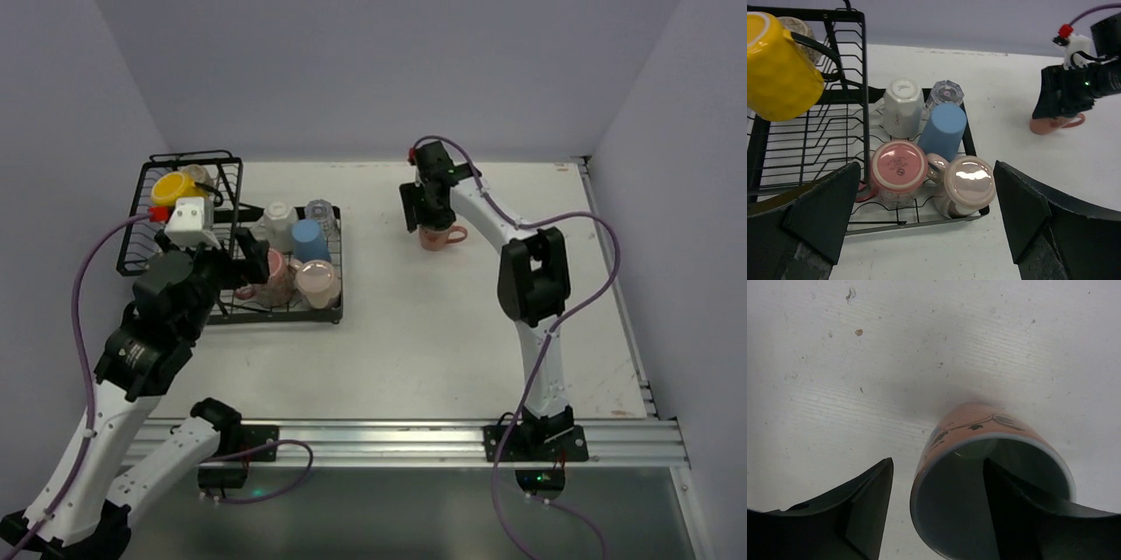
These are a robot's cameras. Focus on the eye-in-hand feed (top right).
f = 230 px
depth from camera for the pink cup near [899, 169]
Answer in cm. roughly 33.2 cm
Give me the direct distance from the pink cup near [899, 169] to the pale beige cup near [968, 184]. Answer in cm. roughly 10.3 cm
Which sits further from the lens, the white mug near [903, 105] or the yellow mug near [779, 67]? the white mug
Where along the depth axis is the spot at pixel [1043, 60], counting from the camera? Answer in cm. roughly 72.3 cm
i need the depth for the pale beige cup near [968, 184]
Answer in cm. roughly 33.7 cm
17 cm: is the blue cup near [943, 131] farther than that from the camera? yes
